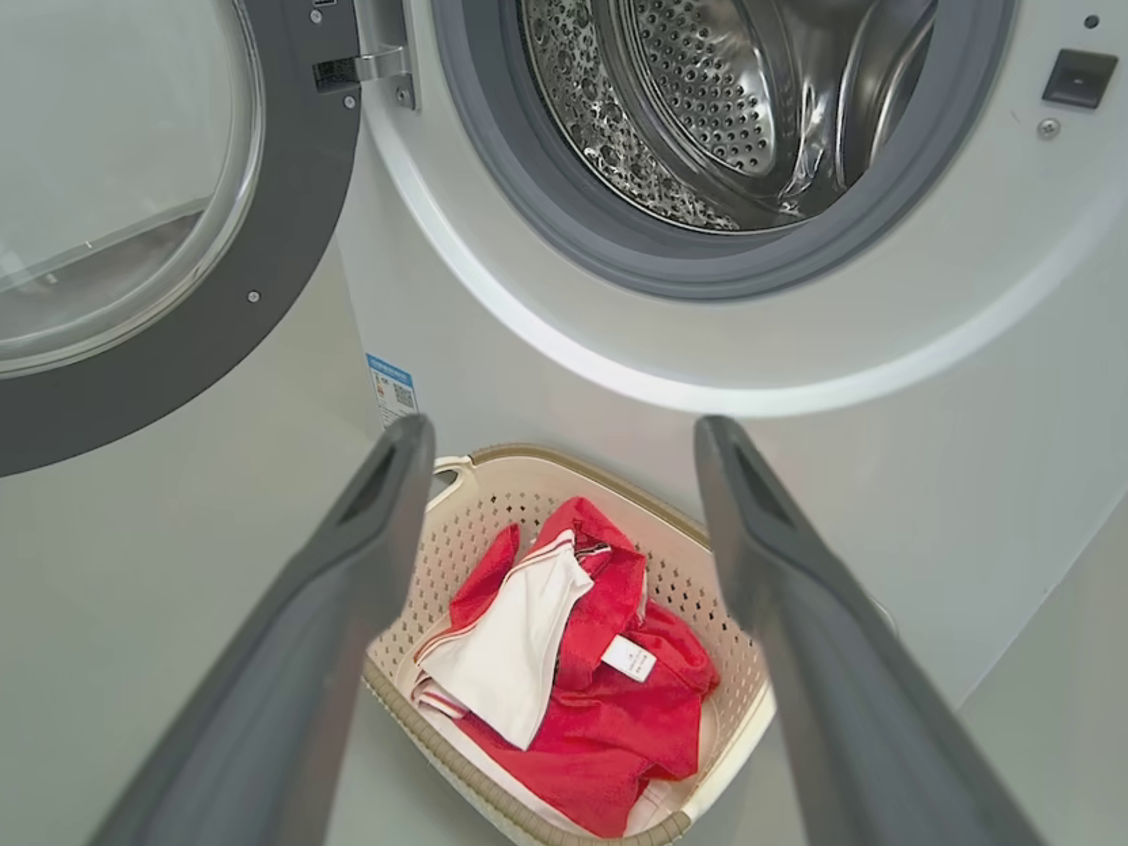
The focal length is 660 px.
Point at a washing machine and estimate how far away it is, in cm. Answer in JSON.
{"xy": [186, 173], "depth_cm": 37.7}
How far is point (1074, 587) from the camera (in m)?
0.620
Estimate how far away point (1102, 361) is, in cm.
30.2
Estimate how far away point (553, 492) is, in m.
0.556
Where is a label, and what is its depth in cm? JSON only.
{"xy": [397, 397], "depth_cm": 66.7}
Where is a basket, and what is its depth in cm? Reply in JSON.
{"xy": [512, 485], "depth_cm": 56.5}
